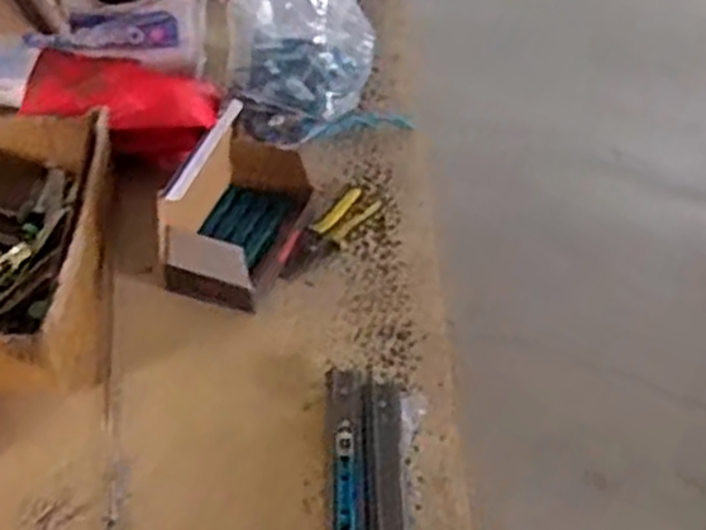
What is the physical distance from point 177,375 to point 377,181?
0.381 meters

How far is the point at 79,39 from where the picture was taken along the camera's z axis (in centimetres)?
113.8

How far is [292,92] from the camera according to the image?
1128 mm

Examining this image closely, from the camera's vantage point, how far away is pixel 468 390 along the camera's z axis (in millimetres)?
2054

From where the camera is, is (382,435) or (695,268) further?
(695,268)

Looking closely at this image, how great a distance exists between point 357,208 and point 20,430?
0.469 m

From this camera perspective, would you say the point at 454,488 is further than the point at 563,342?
No

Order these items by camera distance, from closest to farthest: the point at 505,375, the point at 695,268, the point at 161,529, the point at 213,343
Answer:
1. the point at 161,529
2. the point at 213,343
3. the point at 505,375
4. the point at 695,268

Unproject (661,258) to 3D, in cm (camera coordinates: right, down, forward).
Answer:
(78.7, -1.7, 231.9)

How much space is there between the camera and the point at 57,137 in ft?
3.531

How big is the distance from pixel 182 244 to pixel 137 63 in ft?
1.117

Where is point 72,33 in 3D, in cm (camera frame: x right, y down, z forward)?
(-35.7, -29.5, 112.8)

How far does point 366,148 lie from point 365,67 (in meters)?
0.114

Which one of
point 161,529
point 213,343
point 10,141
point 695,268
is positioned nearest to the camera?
point 161,529

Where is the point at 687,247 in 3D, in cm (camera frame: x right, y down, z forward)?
(85.7, -4.6, 232.6)

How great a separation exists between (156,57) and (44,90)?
0.160m

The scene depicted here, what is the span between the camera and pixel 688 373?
7.251 feet

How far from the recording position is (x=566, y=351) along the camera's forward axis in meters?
2.197

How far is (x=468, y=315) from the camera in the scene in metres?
2.129

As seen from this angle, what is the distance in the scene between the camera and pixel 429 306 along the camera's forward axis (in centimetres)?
100.9

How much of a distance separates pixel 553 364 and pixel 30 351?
1.532m

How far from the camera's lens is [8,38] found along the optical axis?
1.142 meters

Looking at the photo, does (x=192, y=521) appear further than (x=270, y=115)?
No
